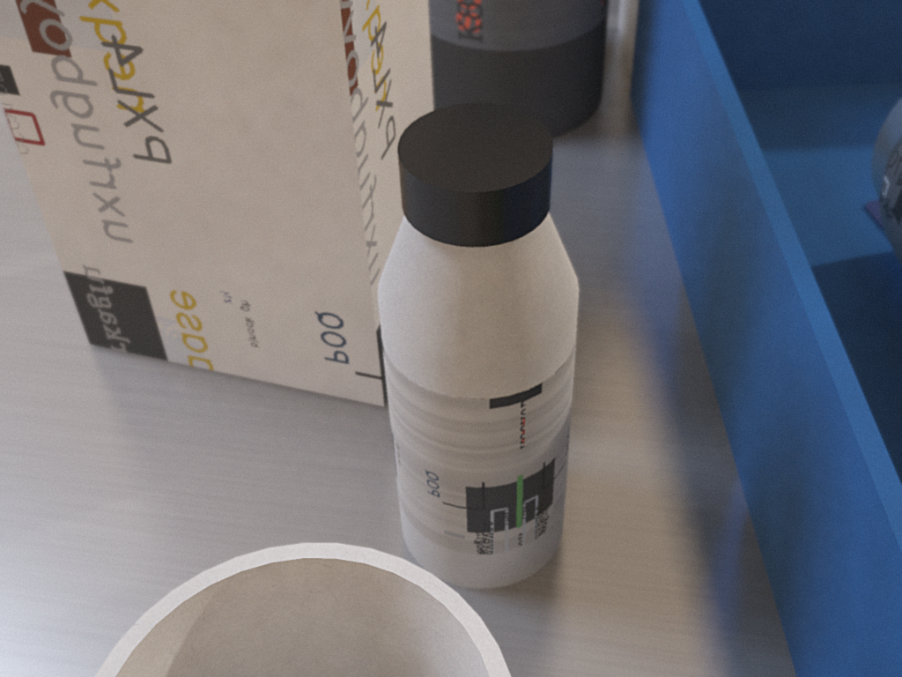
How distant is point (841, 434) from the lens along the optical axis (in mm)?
221

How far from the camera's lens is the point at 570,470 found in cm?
30.5

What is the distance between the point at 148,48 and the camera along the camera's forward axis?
25.8 cm

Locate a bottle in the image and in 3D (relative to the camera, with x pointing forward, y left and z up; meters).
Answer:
[479, 345], at (0.220, -0.006, -0.002)

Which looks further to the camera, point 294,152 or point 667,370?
point 667,370

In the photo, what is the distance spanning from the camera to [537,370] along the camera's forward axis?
22.8cm

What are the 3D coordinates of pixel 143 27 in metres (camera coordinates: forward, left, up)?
(0.254, 0.071, 0.072)

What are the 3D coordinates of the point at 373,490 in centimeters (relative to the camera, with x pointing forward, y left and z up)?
(30.2, 2.1, -4.2)

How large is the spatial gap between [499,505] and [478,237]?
0.075m

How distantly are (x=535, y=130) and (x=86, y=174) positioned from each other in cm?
13.9

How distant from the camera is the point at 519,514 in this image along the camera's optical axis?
0.259 meters

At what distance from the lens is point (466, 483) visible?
24.9 cm

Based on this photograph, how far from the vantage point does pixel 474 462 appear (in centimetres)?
24.3

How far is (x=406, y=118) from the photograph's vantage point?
0.293 metres

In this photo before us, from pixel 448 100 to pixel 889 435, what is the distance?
0.201 metres

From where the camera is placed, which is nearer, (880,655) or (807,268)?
(880,655)

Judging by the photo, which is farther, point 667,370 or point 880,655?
point 667,370

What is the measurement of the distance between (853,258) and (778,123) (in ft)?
0.263
